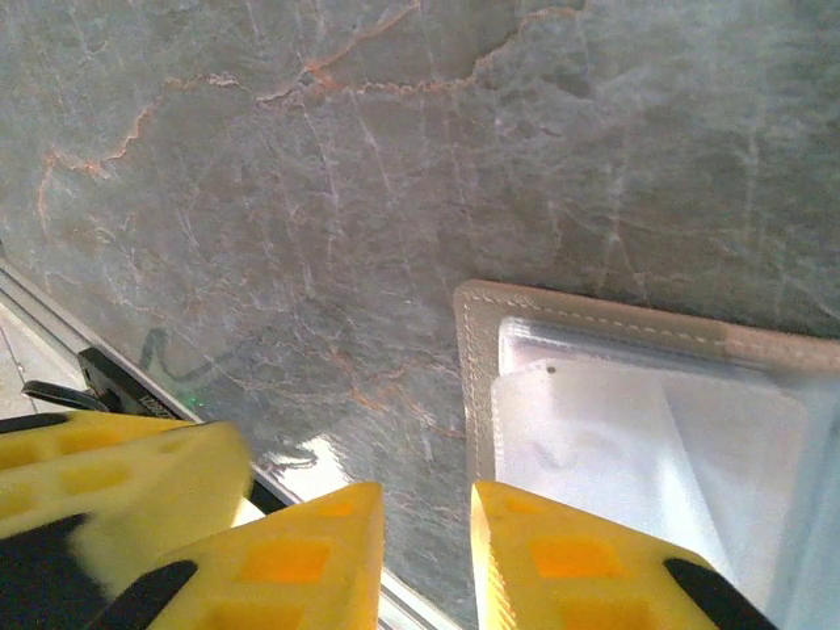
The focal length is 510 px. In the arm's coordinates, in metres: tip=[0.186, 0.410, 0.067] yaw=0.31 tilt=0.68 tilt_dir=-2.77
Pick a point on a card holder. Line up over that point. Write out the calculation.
Card holder: at (479, 381)
Spot straight below the gripper: (539, 391)
Gap right in the image ≈ -0.018 m
Gap up in the image ≈ -0.008 m
Image right, in the arm's axes = (cos(yaw), sin(yaw)) = (cos(0.31), sin(0.31)) = (0.952, 0.305)
Image up, in the arm's axes = (-sin(yaw), cos(yaw)) = (-0.305, 0.952)
Move = gap right · image right + gap up · image up = -0.018 · (0.952, 0.305) + (-0.008) · (-0.305, 0.952) = (-0.015, -0.013) m
New position = tip + move = (0.186, 0.410) + (-0.015, -0.013) = (0.171, 0.397) m
Distance to move = √((-0.015)² + (-0.013)²) = 0.01985 m
Lined up already (within 0.02 m)? 0.01985 < 0.02, so yes
